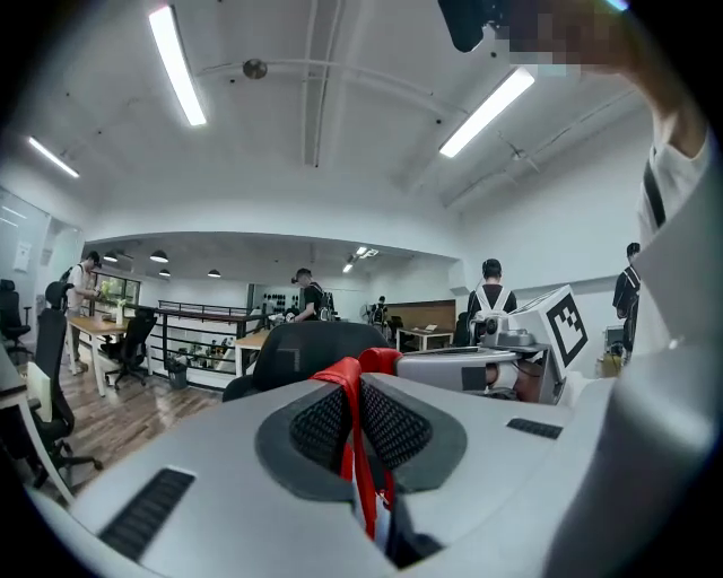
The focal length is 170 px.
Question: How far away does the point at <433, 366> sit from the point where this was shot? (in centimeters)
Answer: 12.3 centimeters.

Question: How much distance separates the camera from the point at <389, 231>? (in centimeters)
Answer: Approximately 260.2 centimeters.

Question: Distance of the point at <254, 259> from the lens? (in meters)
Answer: The camera is 4.776 meters from the point at <254, 259>.

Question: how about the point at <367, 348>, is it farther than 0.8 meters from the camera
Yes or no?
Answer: No.

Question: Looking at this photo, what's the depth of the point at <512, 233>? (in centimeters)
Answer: The depth is 198.7 centimeters.

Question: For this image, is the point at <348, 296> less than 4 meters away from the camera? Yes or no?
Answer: No.

